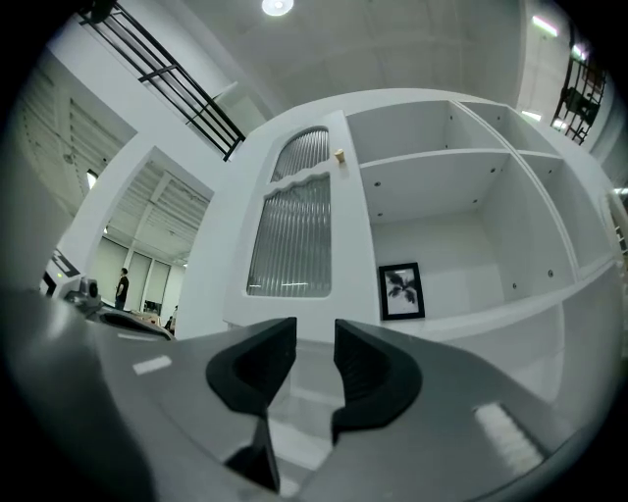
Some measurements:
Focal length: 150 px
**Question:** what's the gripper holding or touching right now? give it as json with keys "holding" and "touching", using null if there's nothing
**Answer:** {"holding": null, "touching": null}

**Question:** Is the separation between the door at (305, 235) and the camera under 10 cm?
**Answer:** Nope

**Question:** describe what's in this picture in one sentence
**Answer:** a fisheye view past two dark gripper fingers shows a white cabinet with a ribbed glass door and open shelves, one of them holding a black-framed picture, in a big room with a person standing far off to the left.

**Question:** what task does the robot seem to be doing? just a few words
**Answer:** maybe opening or closing a cabinet door

